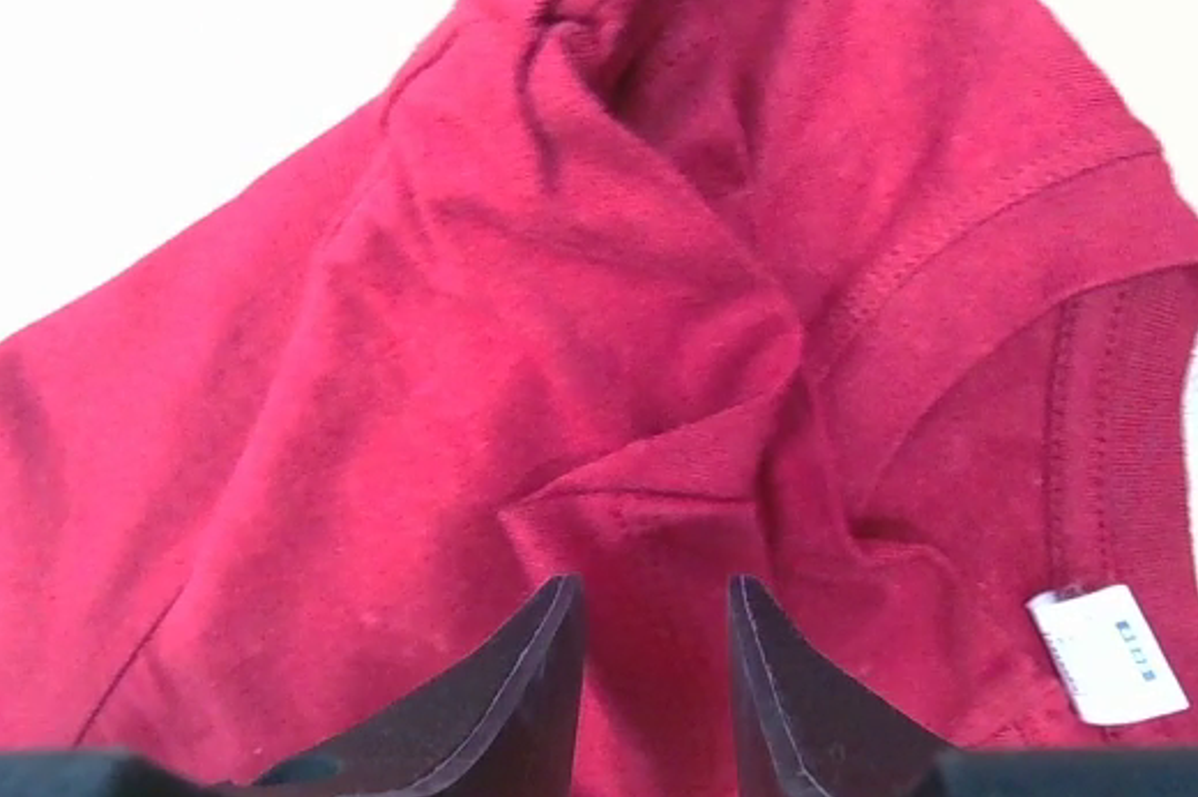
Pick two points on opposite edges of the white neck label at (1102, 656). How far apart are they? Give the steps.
Actual span ≈ 1.8 cm
Opposite edges: (1062, 676), (1152, 634)
Span in the image = sqrt((1152 - 1062)^2 + (676 - 634)^2) = 99 px
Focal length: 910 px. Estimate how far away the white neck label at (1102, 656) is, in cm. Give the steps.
Distance = focal length * actual span / span in the image = 910 * 1.8 / 99 = 16.5 cm
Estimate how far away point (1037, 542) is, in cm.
16.9
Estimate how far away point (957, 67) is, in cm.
15.5
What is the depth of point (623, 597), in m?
0.16
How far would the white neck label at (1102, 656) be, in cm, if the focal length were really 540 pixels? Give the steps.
Distance = focal length * actual span / span in the image = 540 * 1.8 / 99 = 9.8 cm
